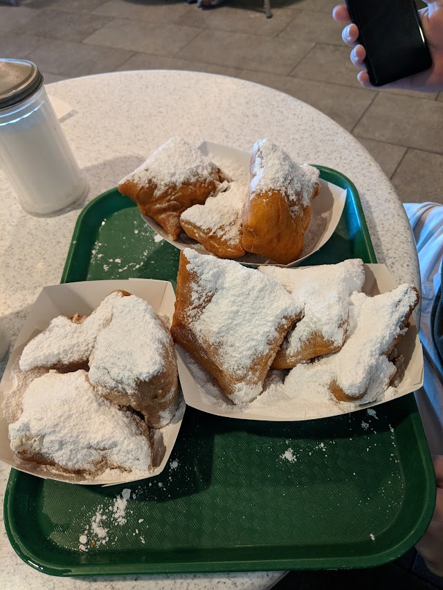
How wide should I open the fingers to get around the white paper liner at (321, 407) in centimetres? 11.5 centimeters
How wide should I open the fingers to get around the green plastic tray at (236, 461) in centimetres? 29.3 centimeters
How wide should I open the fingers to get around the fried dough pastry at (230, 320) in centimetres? 8.5 centimeters
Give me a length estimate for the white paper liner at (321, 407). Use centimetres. 17.0 centimeters
